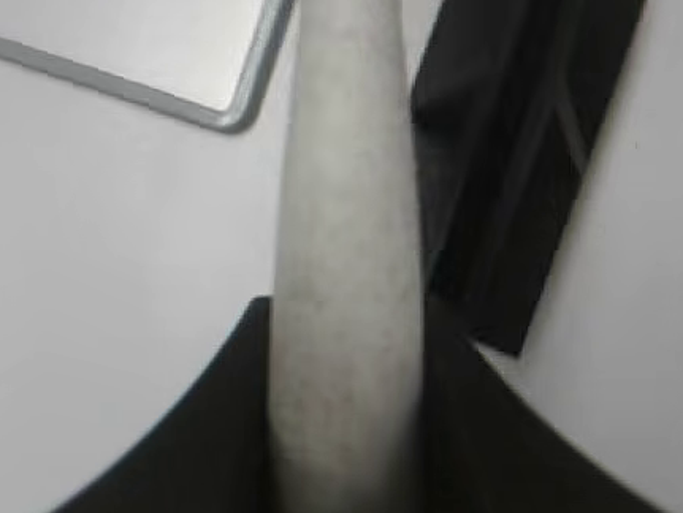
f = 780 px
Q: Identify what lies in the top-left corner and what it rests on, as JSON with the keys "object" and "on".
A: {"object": "grey-rimmed board", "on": "white surface"}
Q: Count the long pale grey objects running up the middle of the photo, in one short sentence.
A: There is one long pale grey object.
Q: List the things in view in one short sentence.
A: There is a long pale grey object, a grey-rimmed white board, a black angular object and dark gripper fingers on or above a white surface.
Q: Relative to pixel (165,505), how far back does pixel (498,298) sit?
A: 24.6 centimetres
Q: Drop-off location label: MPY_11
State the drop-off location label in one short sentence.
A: The drop-off location label is MPY_11.
